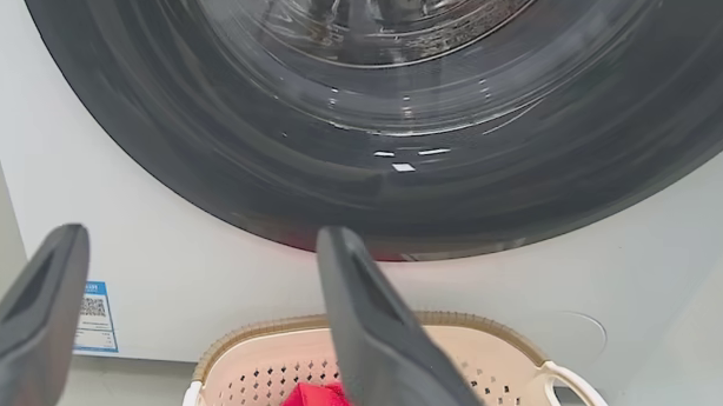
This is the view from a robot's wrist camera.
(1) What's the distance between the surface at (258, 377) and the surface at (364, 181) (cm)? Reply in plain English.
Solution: A straight line from the surface at (258, 377) to the surface at (364, 181) would be 19.3 cm long.
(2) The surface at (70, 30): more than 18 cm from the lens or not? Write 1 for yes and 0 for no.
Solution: 1
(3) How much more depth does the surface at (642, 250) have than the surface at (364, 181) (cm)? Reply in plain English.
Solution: In this image, the surface at (642, 250) is behind the surface at (364, 181) by roughly 9.9 cm.
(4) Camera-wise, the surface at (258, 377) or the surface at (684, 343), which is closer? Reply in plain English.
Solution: Checking the surface at (258, 377) against the surface at (684, 343), the one with less depth is the surface at (258, 377).
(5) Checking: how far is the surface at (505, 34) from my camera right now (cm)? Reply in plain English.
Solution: The surface at (505, 34) appears at a camera distance of 40.0 cm.
